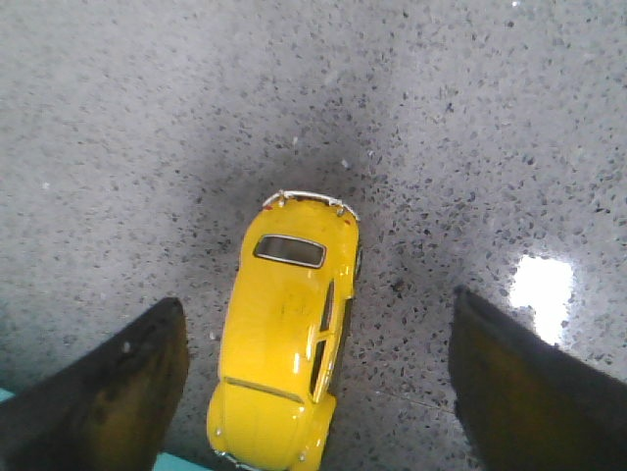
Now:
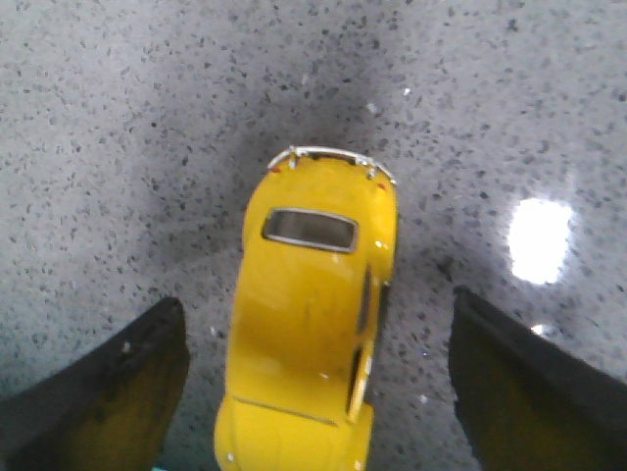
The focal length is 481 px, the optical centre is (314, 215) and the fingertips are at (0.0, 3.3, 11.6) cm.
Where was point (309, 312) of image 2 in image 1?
[284, 312]
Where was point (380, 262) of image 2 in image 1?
[342, 277]
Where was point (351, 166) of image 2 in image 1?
[326, 206]
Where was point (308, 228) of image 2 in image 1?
[289, 249]
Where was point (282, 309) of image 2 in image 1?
[264, 309]
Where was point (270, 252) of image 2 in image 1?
[260, 267]
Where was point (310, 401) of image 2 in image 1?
[282, 382]
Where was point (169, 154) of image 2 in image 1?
[188, 194]
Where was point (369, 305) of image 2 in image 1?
[332, 310]
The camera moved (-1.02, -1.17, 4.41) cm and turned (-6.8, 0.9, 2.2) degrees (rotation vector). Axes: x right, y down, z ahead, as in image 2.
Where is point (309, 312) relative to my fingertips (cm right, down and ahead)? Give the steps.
Match in image 1: (284, 312)
Lens distortion: small
Without the rotation = (284, 312) rotated by (6.8, -0.9, -2.2) degrees = (280, 255)
Parallax in y = 255 − 312 = -57 px
Pixels from centre = 255 − 215 = 40 px
Depth = (focal length × move down − pixels from centre × move ahead) / parallax = (481 × (-1.17) − 40 × 4.41) / (-57) = (-562.77 − 176.4) / (-57) = -739.17 / (-57) = 13.0 cm
Right of the camera = (x − centre x) × depth / focal length = (309 − 314) × 13.0 / 481 = -0.1 cm
Down from the camera = (y − centre y) × depth / focal length = (312 − 215) × 13.0 / 481 = 2.6 cm
Offset = (right, down, depth) − fingertips = (-0.1, 2.6, 13.0) − (0.0, 3.3, 11.6) = (-0.1, -0.7, 1.4) cm
Between the fingers? no
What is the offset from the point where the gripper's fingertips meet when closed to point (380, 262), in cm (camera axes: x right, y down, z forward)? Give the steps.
Match in image 1: (342, 277)
Lens distortion: small
Without the rotation = (342, 277) rotated by (6.8, -0.9, -2.2) degrees = (335, 219)
Parallax in x = 335 − 380 = -45 px
Pixels from centre = 335 − 314 = 21 px
Depth = (focal length × move right − pixels from centre × move ahead) / parallax = (481 × (-1.02) − 21 × 4.41) / (-45) = (-490.62 − 92.61) / (-45) = -583.23 / (-45) = 13.0 cm
Right of the camera = (x − centre x) × depth / focal length = (380 − 314) × 13.0 / 481 = 1.8 cm
Down from the camera = (y − centre y) × depth / focal length = (262 − 215) × 13.0 / 481 = 1.3 cm
Offset = (right, down, depth) − fingertips = (1.8, 1.3, 13.0) − (0.0, 3.3, 11.6) = (1.8, -2.0, 1.4) cm
Between the fingers? no
